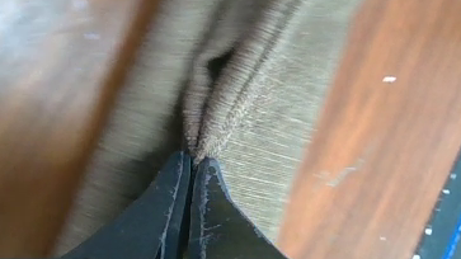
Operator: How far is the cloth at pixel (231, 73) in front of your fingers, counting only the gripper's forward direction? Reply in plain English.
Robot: The forward offset of the cloth at pixel (231, 73) from the gripper's fingertips along the approach axis is 2.1 cm.
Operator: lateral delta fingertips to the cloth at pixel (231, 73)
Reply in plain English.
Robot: The off-center distance of the cloth at pixel (231, 73) from the gripper centerline is 1.1 cm to the right.
